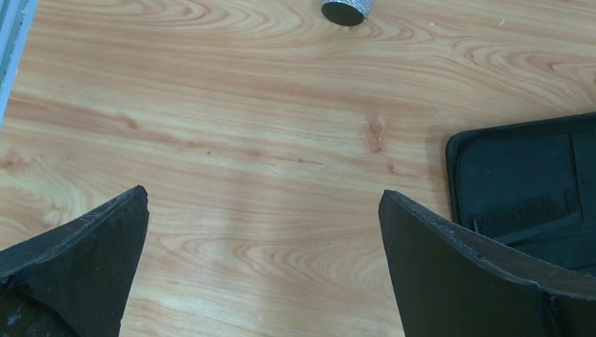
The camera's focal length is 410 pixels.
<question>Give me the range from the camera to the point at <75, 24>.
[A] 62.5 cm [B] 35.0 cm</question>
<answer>[B]</answer>
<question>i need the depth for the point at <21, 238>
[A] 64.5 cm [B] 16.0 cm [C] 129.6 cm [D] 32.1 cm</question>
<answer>[D]</answer>
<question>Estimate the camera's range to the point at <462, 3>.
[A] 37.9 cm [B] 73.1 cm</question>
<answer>[A]</answer>
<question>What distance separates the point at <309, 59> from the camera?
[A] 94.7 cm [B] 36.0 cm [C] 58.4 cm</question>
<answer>[B]</answer>
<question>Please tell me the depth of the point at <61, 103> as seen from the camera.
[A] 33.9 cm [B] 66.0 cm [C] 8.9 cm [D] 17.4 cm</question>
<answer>[A]</answer>
